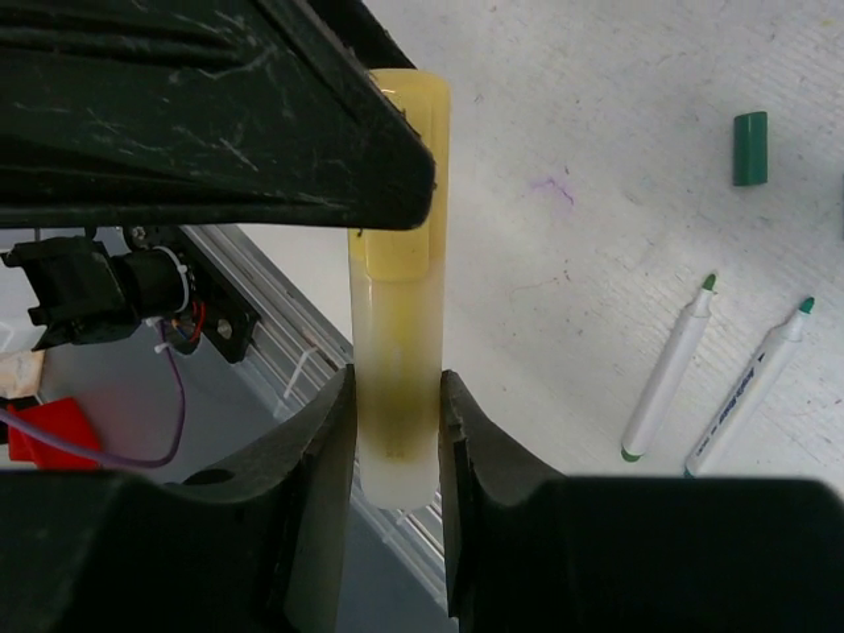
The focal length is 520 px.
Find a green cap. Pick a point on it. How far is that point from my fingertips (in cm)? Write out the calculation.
Where the fingertips would meet: at (400, 381), depth ≈ 14.9 cm
Green cap: at (748, 125), depth ≈ 21.8 cm
Ahead = object depth − fingertip depth = 21.8 − 14.9 = 6.9 cm
Right of the fingertips ≈ 14.6 cm
Down from the fingertips ≈ -10.1 cm
Total distance = √(ahead² + right² + down²) = √(6.9² + 14.6² + (-10.1)²) = 19.0 cm
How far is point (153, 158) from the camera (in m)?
0.074
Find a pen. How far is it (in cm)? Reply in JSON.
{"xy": [649, 414], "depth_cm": 28.1}
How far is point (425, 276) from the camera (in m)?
0.121
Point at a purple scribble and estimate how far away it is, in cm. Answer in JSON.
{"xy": [549, 183], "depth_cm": 28.3}
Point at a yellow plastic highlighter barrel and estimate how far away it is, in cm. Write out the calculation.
Position in the image: (397, 267)
Edge pixels: (351, 287), (442, 290)
Apparent span = √((442 − 351)² + (290 − 287)²) = 91 px
True span ≈ 2.2 cm
Distance from the camera = focal length × true span / apparent span = 520 × 2.2 / 91 = 12.6 cm
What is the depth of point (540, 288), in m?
0.303
